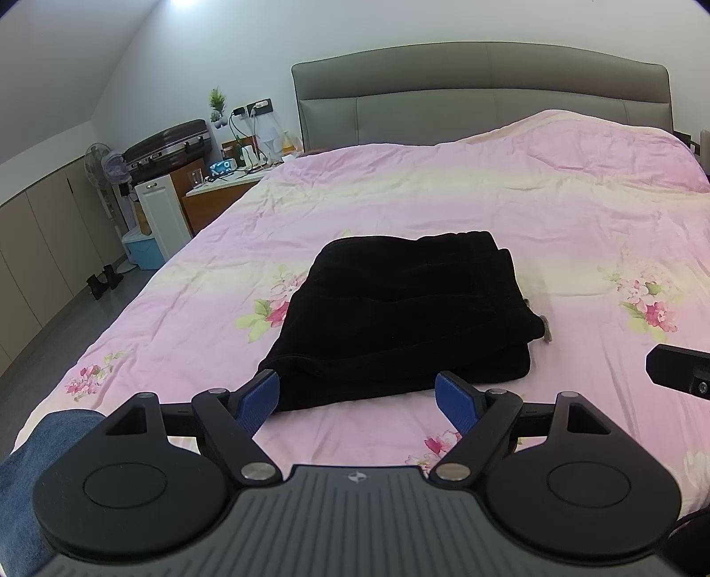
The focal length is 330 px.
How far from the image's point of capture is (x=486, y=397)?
3.96 inches

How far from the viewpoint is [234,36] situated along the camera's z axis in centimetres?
139.8

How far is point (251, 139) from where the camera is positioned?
5.742 ft

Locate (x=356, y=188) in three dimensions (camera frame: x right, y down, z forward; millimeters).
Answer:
(-3, -314, 920)

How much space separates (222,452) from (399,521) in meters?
0.043

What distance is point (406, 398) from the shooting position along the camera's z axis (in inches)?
13.44

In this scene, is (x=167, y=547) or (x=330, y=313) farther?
(x=330, y=313)

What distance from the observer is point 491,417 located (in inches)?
3.25

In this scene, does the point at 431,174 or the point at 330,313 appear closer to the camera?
the point at 330,313

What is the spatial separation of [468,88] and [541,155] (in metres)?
0.530

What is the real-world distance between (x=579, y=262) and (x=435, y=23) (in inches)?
55.56

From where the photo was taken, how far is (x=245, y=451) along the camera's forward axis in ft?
0.221

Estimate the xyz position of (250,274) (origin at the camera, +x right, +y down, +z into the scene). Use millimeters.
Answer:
(-206, -44, 616)

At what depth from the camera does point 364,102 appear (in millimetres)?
1354

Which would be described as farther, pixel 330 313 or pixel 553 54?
pixel 553 54

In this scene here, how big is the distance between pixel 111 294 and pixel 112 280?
12.8 cm

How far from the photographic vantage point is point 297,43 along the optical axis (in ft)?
4.514

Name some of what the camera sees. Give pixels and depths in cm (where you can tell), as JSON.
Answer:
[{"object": "suitcase", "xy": [169, 147], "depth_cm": 153.4}, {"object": "denim-clad leg", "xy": [27, 462]}, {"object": "cluttered nightstand", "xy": [222, 187], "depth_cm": 155.0}, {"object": "grey padded headboard", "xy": [479, 93], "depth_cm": 117.7}, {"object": "white cabinet", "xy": [162, 213], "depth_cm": 173.3}, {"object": "pink floral bedspread", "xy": [444, 200], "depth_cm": 76.6}]
